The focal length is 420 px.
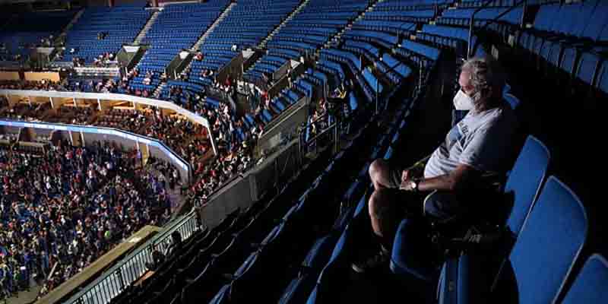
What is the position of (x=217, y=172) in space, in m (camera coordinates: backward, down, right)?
(-9.20, 0.46, -1.91)

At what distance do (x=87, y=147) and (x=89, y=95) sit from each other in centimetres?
236

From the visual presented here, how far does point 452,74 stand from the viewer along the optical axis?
14.8ft

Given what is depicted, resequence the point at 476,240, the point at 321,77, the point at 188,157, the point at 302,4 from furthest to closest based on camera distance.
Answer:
1. the point at 302,4
2. the point at 188,157
3. the point at 321,77
4. the point at 476,240

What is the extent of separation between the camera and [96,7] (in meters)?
24.2

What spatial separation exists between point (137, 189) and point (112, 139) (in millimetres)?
5145

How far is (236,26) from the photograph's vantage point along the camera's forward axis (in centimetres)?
1809

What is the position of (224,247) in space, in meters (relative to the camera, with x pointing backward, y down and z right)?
(-3.33, 0.76, -0.64)

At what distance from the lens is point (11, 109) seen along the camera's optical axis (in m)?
20.2

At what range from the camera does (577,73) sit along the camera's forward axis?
8.05 feet

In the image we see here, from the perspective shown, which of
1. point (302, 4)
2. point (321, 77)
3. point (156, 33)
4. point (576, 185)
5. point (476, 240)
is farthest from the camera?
point (156, 33)

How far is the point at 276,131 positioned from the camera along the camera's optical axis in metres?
8.02

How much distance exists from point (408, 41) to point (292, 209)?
20.0 ft

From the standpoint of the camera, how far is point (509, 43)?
4648 mm

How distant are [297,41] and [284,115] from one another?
6.54 m

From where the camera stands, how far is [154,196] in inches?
457

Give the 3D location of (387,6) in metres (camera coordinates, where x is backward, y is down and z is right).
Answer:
(-13.07, -4.57, 2.64)

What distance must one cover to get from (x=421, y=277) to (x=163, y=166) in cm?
1305

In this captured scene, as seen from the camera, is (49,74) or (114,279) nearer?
(114,279)

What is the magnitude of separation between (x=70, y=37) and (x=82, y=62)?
3.08 meters

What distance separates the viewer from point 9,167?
15.8 meters

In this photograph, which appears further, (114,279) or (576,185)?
(114,279)

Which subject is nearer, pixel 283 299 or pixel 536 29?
pixel 283 299
